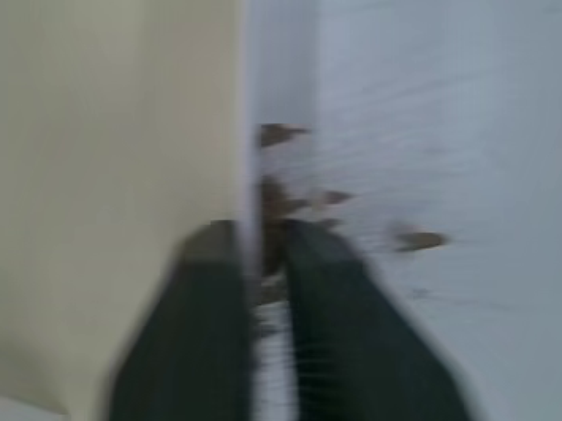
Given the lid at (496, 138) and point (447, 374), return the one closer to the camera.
point (447, 374)

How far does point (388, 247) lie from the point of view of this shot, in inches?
4.3

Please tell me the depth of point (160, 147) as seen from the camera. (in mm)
109

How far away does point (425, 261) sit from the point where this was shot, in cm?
11.1

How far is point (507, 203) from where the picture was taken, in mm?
112

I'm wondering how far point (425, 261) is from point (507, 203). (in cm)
1.7

